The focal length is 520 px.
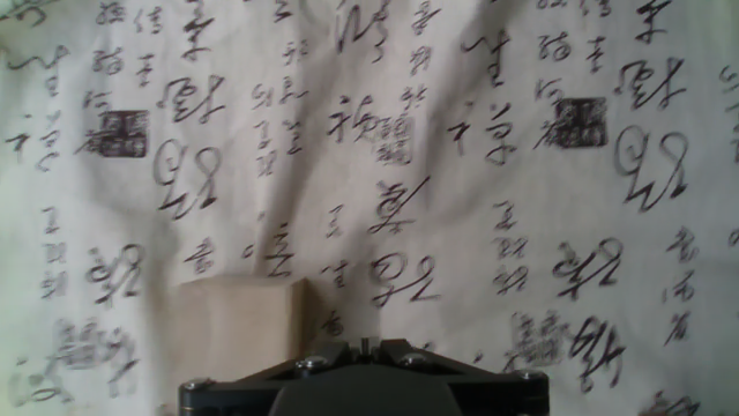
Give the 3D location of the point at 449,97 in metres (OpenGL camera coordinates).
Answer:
(0.050, 0.068, -0.337)

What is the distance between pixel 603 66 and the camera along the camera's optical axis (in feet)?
1.10

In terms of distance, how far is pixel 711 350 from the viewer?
1.044ft

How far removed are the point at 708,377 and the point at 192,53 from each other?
0.39m

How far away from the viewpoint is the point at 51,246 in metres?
0.35

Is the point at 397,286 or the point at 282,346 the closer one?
the point at 282,346

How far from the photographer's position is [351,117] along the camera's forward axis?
34.1 centimetres

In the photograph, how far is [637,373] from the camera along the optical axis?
0.32m

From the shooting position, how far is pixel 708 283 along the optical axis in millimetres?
321

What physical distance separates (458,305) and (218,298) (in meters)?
0.15

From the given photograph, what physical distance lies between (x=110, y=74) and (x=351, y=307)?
8.83 inches

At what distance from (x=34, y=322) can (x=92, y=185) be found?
98 mm

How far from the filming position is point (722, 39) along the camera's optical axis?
330 mm

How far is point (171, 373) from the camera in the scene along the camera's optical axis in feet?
1.10

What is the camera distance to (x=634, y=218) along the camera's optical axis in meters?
0.33

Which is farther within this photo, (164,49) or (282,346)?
(164,49)

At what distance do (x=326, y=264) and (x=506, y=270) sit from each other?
0.376ft

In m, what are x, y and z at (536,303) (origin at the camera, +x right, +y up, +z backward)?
(0.102, -0.063, -0.327)

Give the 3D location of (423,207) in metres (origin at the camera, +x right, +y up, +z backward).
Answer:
(0.032, -0.003, -0.335)

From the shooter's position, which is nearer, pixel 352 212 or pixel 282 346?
pixel 282 346

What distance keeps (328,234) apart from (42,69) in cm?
22.4
